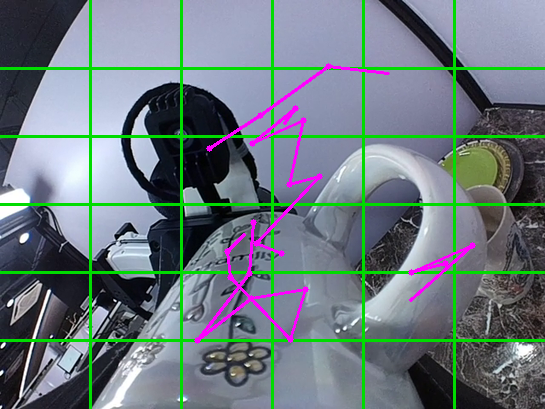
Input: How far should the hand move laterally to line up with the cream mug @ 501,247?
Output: About 0.230 metres right, I think.
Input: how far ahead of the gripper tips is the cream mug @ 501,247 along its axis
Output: The cream mug @ 501,247: 0.116 metres.
